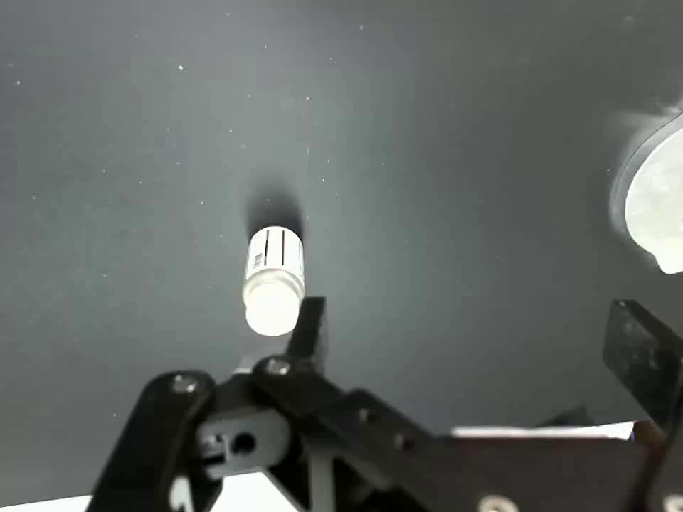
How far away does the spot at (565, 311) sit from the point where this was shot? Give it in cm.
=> Approximately 57.6 cm
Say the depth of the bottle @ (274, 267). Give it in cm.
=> Approximately 42.3 cm
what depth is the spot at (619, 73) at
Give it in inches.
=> Approximately 17.5 in
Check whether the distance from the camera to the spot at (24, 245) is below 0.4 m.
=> No
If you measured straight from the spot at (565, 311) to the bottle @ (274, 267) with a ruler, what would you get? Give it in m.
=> Approximately 0.347 m
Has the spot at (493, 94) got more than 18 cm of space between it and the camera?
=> Yes
